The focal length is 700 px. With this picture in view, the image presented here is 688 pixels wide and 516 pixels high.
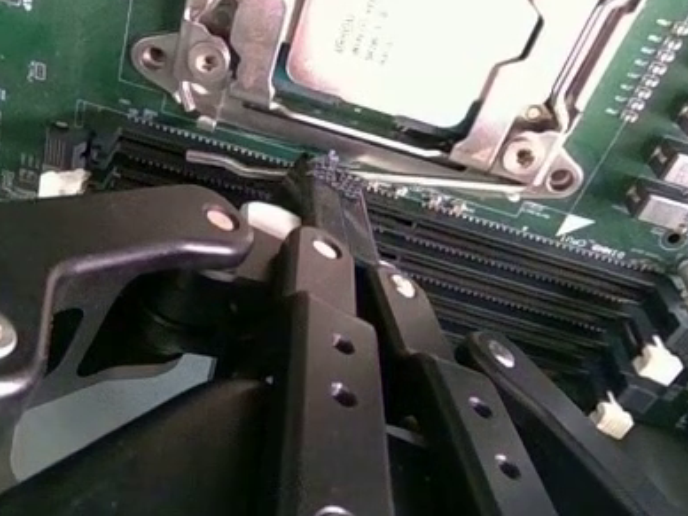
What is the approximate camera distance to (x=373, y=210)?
0.167 m

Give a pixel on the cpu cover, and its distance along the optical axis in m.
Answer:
(263,0), 0.134 m

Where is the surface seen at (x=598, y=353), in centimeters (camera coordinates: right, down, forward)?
(6.5, 2.4, 18.8)

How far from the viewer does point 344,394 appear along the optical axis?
0.281ft

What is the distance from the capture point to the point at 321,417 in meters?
0.079

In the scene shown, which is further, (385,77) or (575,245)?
(575,245)

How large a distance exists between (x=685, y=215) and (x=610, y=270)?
2.2 cm

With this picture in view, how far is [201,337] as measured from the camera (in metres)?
0.111

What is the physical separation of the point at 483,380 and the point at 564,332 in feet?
0.289

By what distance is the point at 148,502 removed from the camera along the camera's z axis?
0.066 metres

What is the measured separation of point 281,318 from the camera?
0.099 meters

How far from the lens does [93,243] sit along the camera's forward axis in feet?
0.293

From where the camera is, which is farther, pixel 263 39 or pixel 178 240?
pixel 263 39

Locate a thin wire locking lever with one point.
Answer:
[227, 158]

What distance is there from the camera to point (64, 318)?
0.091m

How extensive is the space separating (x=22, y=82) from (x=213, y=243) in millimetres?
82

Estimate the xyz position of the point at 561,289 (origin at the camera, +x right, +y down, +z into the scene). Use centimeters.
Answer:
(5.3, 0.8, 17.9)

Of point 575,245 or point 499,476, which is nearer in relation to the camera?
point 499,476

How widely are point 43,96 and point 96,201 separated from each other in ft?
0.235
